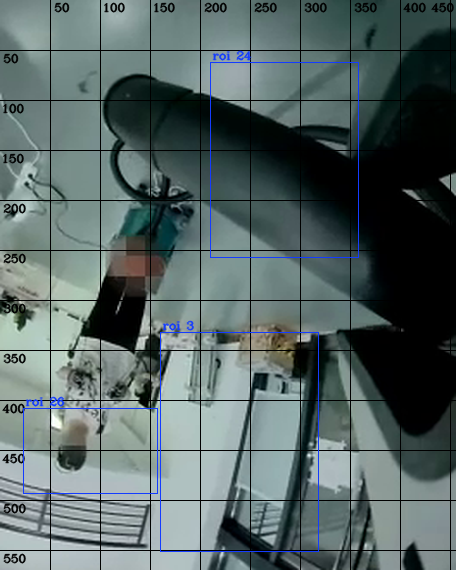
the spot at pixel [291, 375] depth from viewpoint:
3.07 metres
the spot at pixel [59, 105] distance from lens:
0.91 metres
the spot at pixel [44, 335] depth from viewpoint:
7.25 metres
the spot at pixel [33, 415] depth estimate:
4.52 metres
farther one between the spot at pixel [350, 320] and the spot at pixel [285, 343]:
The spot at pixel [285, 343]
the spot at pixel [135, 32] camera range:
0.61 metres
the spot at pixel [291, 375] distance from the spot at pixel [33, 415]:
5.35 metres
